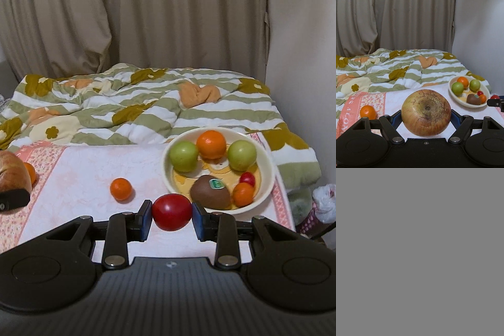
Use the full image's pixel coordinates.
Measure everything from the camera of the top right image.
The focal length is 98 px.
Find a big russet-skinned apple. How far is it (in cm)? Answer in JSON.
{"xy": [426, 112], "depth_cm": 11.6}
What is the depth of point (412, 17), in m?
1.055
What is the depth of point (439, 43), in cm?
145.5
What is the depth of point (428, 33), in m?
1.285
